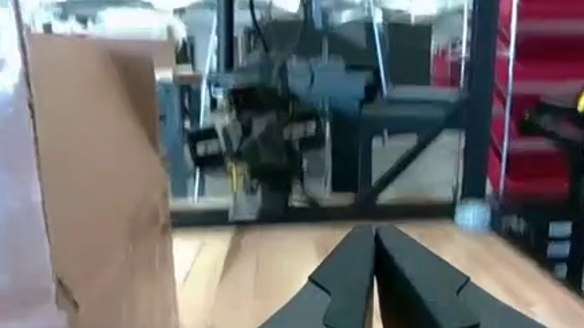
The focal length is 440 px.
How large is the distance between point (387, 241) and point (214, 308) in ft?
1.224

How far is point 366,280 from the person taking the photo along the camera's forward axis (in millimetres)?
73

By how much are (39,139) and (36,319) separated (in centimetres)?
6.7

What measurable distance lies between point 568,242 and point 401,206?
0.414 m

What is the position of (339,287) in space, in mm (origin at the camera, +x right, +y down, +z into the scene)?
(8, 20, 70)

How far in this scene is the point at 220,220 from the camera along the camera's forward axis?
646 mm

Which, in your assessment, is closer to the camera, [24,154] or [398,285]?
[398,285]

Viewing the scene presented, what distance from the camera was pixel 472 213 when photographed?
60.4cm

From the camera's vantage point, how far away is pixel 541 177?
789mm

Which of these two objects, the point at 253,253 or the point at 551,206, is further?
the point at 551,206

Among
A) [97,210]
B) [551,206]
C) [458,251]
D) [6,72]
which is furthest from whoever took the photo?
[551,206]

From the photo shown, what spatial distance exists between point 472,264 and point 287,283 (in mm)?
218

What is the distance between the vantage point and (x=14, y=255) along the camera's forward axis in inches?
6.43

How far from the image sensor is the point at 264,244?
56.8cm

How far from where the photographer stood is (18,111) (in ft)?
0.505

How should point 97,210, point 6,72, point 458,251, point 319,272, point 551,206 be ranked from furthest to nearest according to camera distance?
point 551,206, point 458,251, point 97,210, point 6,72, point 319,272

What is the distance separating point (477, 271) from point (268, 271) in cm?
24.0

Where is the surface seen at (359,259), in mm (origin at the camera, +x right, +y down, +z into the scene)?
(13, 18, 83)

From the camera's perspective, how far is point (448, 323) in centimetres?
5.8

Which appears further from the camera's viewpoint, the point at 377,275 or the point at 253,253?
the point at 253,253

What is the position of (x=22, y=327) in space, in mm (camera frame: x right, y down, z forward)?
(-99, 61, 169)

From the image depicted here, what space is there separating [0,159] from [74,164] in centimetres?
3.8

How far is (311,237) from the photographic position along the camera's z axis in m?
0.581
